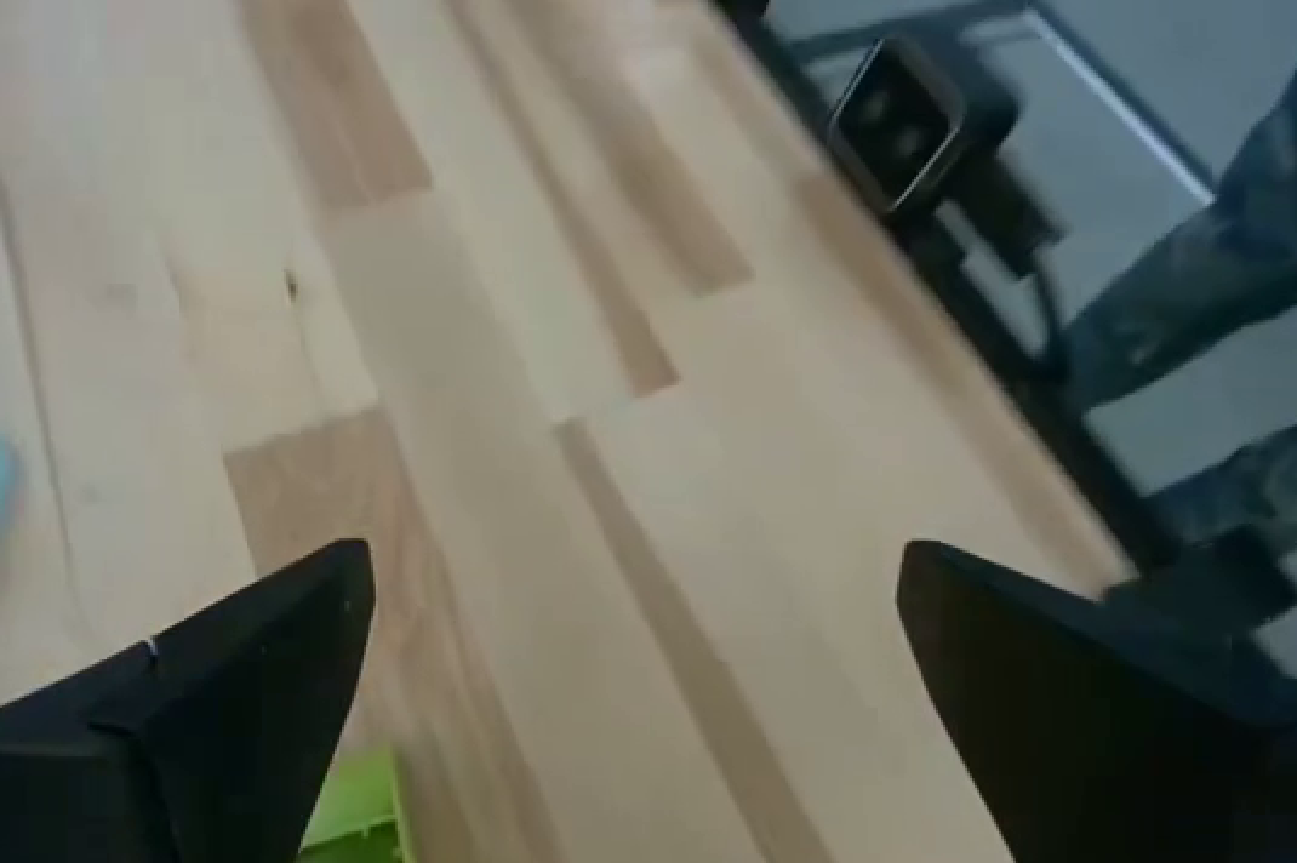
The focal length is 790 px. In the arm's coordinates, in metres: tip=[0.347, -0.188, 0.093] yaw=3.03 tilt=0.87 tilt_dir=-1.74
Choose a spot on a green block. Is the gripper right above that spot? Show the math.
Green block: at (360, 837)
Going straight down, the gripper lands at: (591, 717)
Offset right in the picture: about -0.050 m
Offset up in the picture: about -0.028 m
Picture right, in the arm's axes = (cos(yaw), sin(yaw)) = (cos(3.03), sin(3.03)) = (-0.994, 0.111)
Picture up, in the arm's axes = (-sin(yaw), cos(yaw)) = (-0.111, -0.994)
Move = offset right * picture right + offset up * picture up = -0.050 * (-0.994, 0.111) + (-0.028) * (-0.111, -0.994) = (0.053, 0.022) m
New position = tip + move = (0.347, -0.188) + (0.053, 0.022) = (0.400, -0.166) m
Length of the move = sqrt(0.053^2 + 0.022^2) = 0.057 m
Lined up (within 0.02 m)? 0.057 >= 0.02, so no
